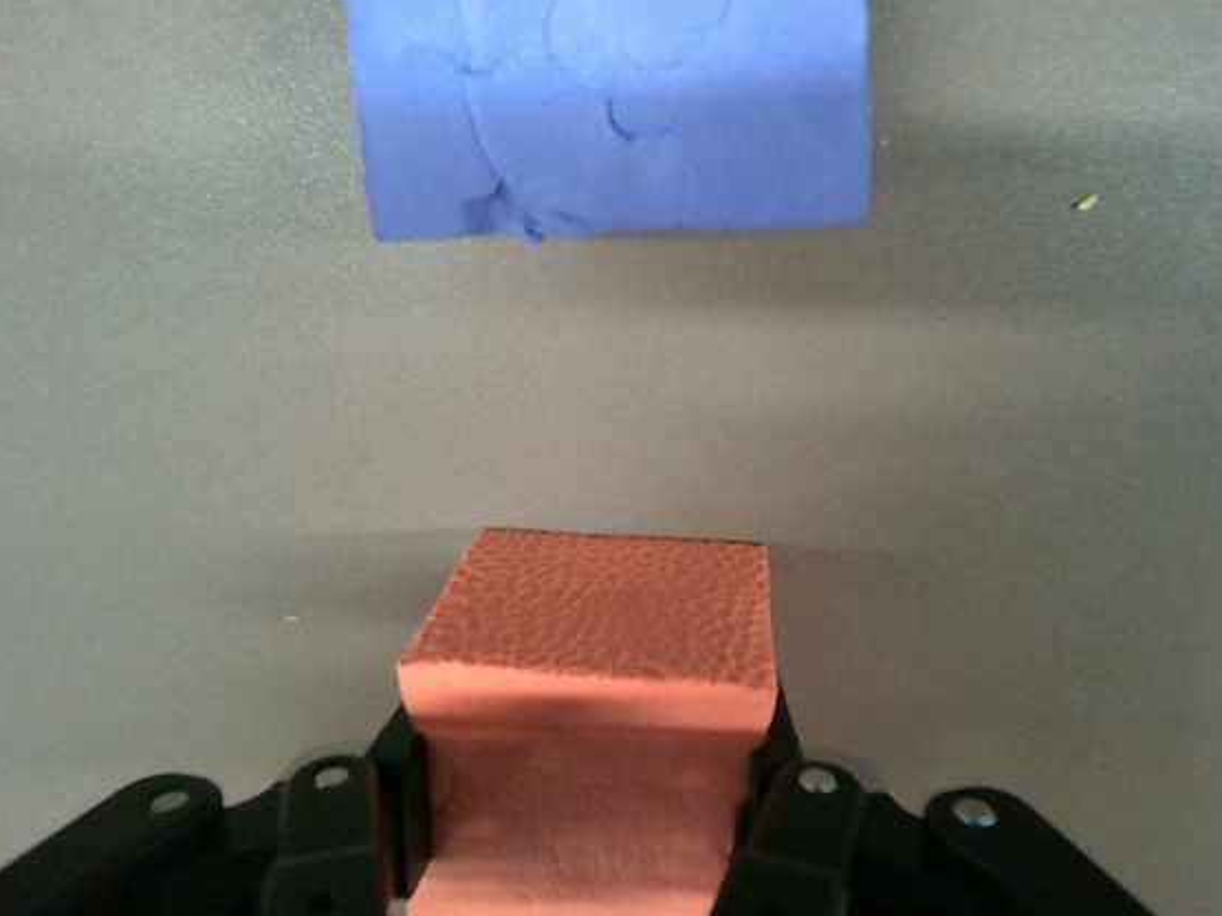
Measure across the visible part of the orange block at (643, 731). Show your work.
True size ≈ 5.2 cm
Opposite edges: (423, 731), (765, 731)
Apparent size = 765 - 423 = 342 px
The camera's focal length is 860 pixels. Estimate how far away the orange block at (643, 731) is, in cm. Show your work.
Depth = focal length * true size / apparent size = 860 * 5.2 / 342 = 13.1 cm
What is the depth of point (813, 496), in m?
0.17
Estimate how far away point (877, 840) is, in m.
0.11
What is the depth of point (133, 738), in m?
0.20
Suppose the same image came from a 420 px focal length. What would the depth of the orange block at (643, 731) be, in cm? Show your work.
Depth = focal length * true size / apparent size = 420 * 5.2 / 342 = 6.4 cm
